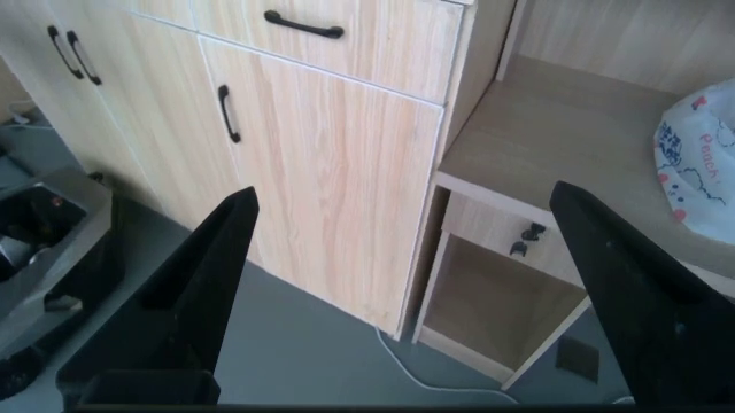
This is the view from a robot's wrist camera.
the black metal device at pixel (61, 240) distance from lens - 1061 millimetres
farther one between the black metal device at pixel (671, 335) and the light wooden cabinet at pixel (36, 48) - the light wooden cabinet
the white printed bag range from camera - 527 millimetres
